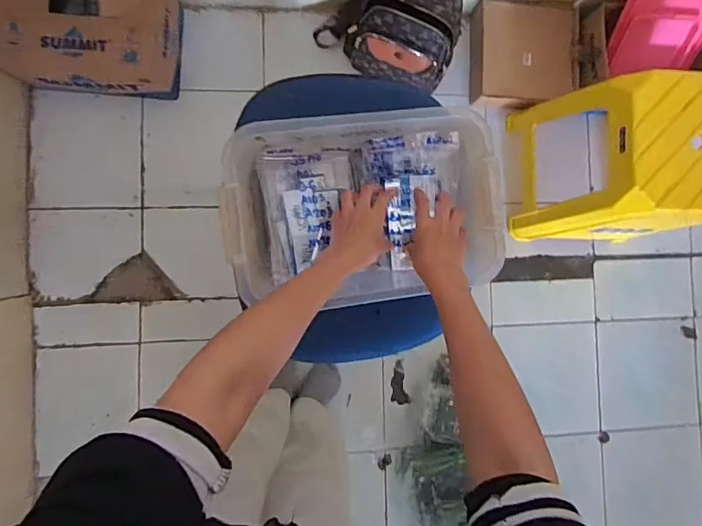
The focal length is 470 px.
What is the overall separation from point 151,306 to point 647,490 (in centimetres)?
140.6

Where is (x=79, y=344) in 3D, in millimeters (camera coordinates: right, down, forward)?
(-622, 182, 1134)

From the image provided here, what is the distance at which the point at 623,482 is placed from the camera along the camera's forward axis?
51.22 inches

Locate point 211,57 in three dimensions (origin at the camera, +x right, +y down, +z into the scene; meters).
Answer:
(-0.357, -0.533, 1.173)

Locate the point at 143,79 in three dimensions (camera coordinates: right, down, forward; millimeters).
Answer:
(-456, -409, 1019)

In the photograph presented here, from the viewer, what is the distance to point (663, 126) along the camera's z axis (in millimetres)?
786

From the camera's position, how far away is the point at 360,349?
757mm

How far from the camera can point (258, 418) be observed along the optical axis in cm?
95.7

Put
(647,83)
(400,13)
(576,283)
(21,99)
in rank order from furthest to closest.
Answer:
1. (576,283)
2. (21,99)
3. (400,13)
4. (647,83)

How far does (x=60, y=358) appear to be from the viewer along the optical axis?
1108 mm

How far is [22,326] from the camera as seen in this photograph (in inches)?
41.78

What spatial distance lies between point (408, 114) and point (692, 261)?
3.824ft

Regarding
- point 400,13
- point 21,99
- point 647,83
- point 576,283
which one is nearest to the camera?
point 647,83

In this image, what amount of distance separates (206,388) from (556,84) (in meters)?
1.160

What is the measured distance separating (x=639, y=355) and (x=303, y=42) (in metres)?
1.243

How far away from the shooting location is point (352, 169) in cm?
67.4

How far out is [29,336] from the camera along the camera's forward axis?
3.594 feet

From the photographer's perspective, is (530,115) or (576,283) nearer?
(530,115)

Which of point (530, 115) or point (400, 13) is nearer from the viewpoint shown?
point (400, 13)

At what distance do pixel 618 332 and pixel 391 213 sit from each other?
0.957 metres

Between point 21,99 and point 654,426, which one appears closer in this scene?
point 21,99

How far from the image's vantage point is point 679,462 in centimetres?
134.2

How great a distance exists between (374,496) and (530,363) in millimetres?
525
